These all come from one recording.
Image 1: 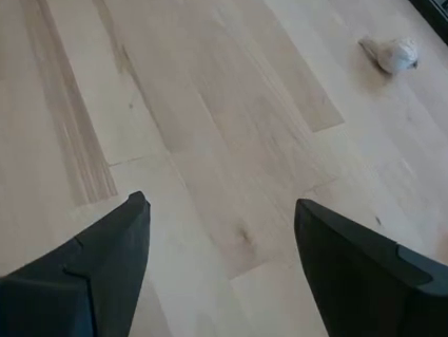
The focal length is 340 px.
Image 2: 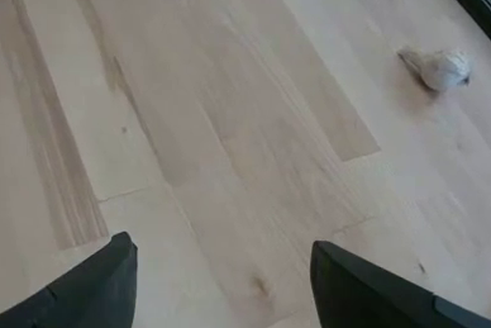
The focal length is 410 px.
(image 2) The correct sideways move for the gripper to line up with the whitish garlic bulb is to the right.
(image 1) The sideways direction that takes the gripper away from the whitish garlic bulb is left.
